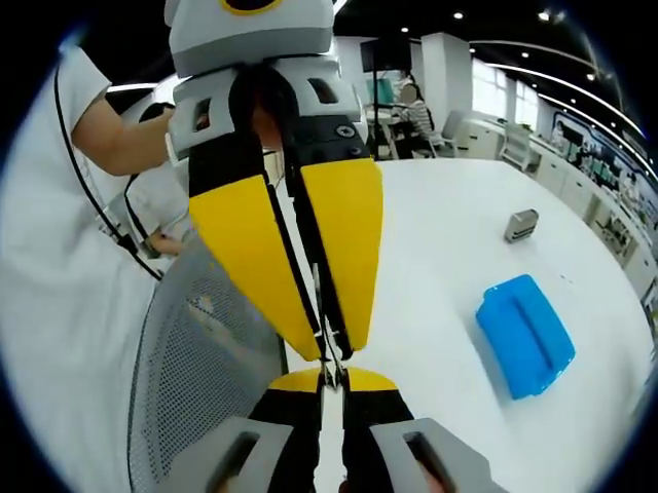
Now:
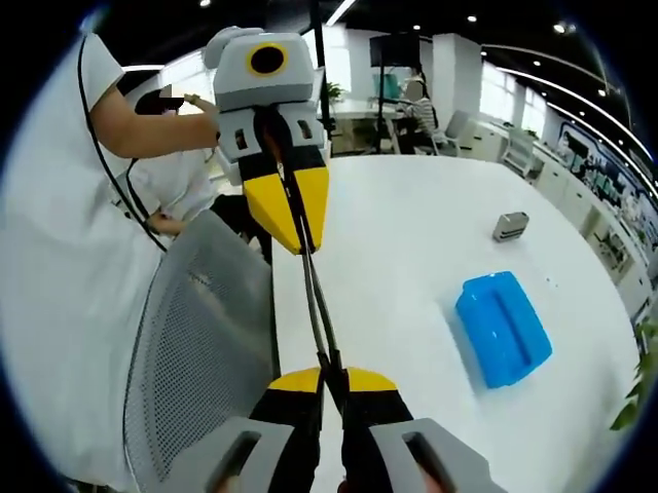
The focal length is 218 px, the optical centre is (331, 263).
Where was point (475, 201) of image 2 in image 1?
[482, 202]
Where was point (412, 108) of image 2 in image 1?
[408, 111]
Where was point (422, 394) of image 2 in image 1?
[447, 413]
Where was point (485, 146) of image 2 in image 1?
[482, 144]
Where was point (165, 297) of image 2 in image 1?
[163, 328]
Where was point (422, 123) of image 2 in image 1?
[418, 126]
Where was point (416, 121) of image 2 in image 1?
[412, 125]
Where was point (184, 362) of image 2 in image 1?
[190, 397]
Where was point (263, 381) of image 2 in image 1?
hidden
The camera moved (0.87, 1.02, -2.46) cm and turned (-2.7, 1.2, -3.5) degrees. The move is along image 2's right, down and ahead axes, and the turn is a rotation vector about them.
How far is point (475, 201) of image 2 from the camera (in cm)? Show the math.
Same point in image 1: (482, 202)
Lens distortion: too large to triangulate
Depth by eye ≈ 51.3 cm
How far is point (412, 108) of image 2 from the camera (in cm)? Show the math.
Same point in image 1: (408, 111)
Lens distortion: too large to triangulate
Depth by eye ≈ 163.3 cm
